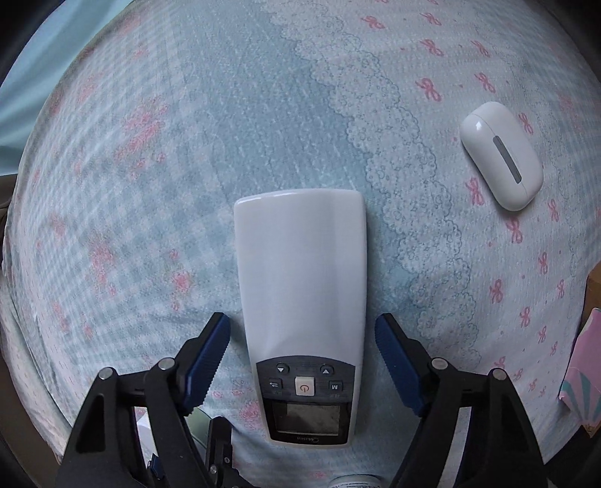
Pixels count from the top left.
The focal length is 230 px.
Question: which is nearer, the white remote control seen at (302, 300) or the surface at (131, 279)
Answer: The nearer one is the white remote control seen at (302, 300).

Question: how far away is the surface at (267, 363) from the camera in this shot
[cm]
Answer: The camera is 10.4 cm from the surface at (267, 363).

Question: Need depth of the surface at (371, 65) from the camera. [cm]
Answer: 8.8 cm or so.

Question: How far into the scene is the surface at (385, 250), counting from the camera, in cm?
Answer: Estimated at 10.5 cm.

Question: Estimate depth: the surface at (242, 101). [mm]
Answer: It's about 101 mm away.

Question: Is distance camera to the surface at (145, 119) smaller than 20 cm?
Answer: yes

